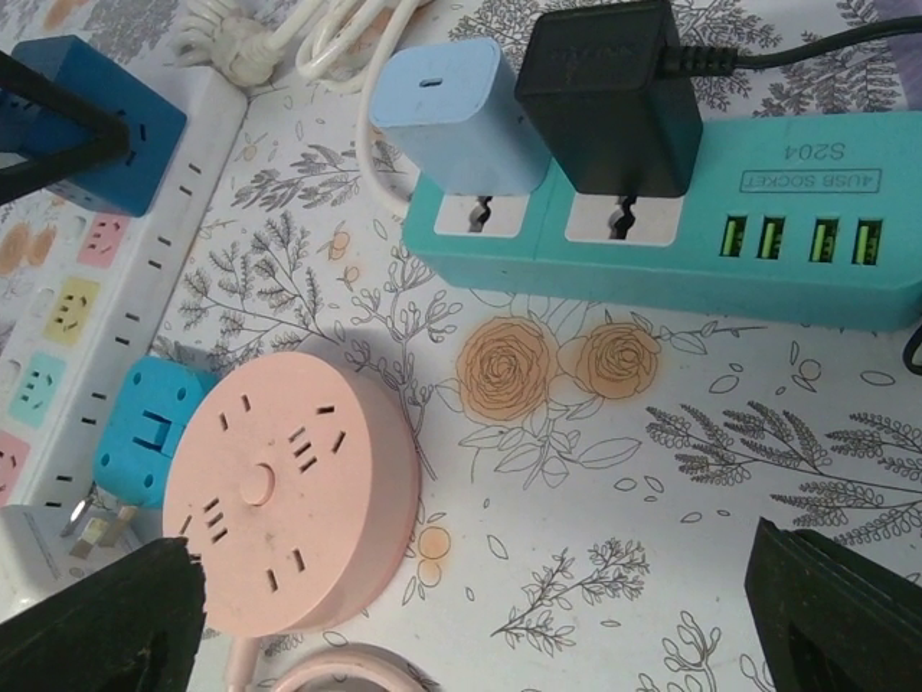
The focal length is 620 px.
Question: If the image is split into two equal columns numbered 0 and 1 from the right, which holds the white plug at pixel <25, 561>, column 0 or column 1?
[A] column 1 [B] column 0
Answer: [A] column 1

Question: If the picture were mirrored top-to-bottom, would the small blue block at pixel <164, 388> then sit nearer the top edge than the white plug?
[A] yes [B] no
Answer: [B] no

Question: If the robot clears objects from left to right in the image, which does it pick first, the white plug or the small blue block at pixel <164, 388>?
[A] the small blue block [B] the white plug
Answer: [B] the white plug

